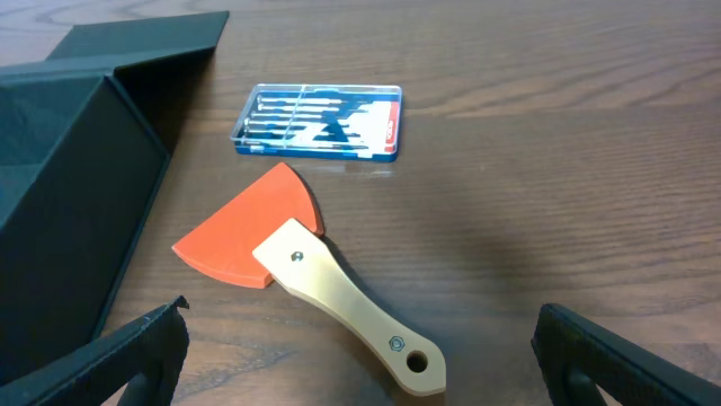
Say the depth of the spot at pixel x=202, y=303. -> Roughly 22.3 cm.
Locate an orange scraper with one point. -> x=304, y=271
